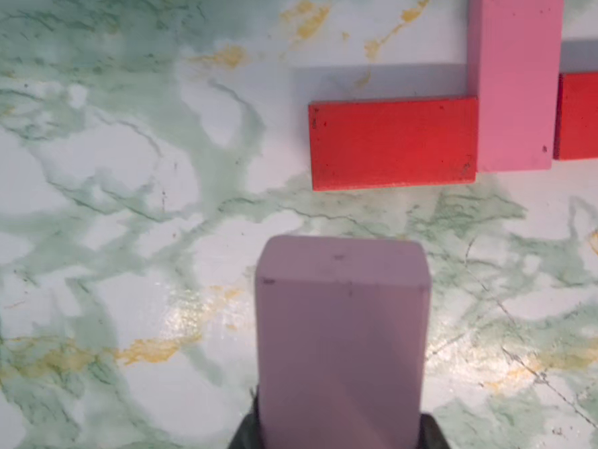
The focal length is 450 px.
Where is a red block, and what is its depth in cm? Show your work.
Pixel: (378, 144)
Opposite edges: (311, 146), (477, 141)
Size in the image = √((477 − 311)² + (146 − 141)²) = 166 px
Real size ≈ 6.1 cm
Depth = focal length × real size / size in the image = 450 × 6.1 / 166 = 16.5 cm
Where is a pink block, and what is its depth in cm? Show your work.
Pixel: (517, 15)
Opposite edges: (468, 78), (558, 78)
Size in the image = 558 − 468 = 90 px
Real size ≈ 3.2 cm
Depth = focal length × real size / size in the image = 450 × 3.2 / 90 = 16.0 cm
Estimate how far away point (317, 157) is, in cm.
16.5
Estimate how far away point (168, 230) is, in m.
0.181
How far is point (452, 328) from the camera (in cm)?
19.6
